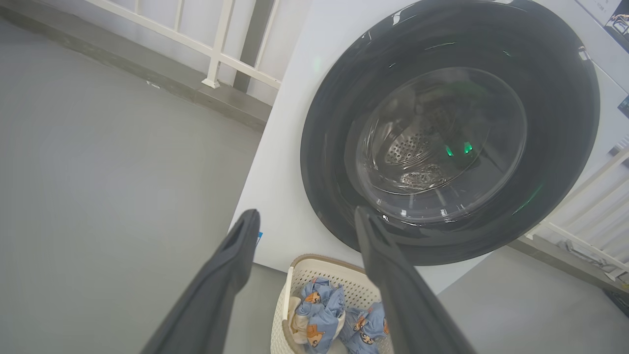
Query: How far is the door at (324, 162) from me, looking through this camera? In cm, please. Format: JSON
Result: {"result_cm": 41.6}
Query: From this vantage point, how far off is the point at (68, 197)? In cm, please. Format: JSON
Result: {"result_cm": 52.1}
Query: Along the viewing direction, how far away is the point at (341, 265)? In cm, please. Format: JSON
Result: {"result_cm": 57.7}
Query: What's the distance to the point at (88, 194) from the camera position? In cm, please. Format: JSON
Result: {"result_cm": 54.9}
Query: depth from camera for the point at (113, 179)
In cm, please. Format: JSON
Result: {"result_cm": 61.4}
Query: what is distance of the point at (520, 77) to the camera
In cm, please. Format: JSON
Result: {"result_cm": 34.9}
